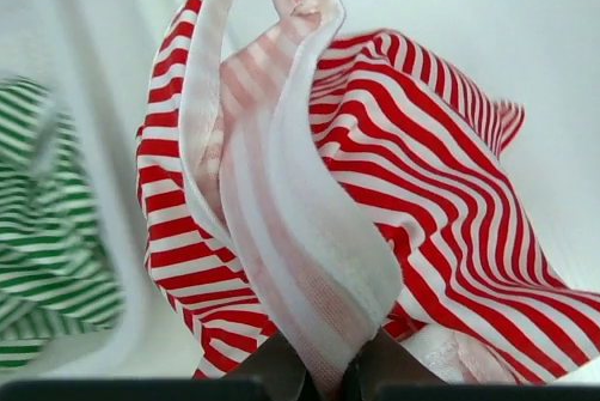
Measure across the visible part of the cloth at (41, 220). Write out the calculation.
Physical span: about 18.9 cm
Edges: (41, 86), (41, 350)
Apparent span = 350 - 86 = 264 px
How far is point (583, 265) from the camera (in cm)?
36.1
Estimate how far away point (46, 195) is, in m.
0.316
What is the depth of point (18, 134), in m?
0.315
